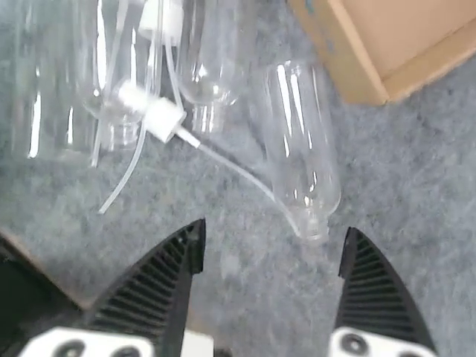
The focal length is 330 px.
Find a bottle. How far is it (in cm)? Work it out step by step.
Pixel: (291, 93)
Edge pixels: (287, 62), (312, 238)
Apparent span = sqrt((312 - 287)^2 + (238 - 62)^2) = 178 px
Actual span: about 12.5 cm
Depth = focal length * actual span / apparent span = 330 * 12.5 / 178 = 23.2 cm
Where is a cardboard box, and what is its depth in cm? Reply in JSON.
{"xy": [382, 48], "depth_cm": 22.4}
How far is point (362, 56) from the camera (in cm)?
17.2
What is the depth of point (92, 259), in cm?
23.7
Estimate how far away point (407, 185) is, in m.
0.243
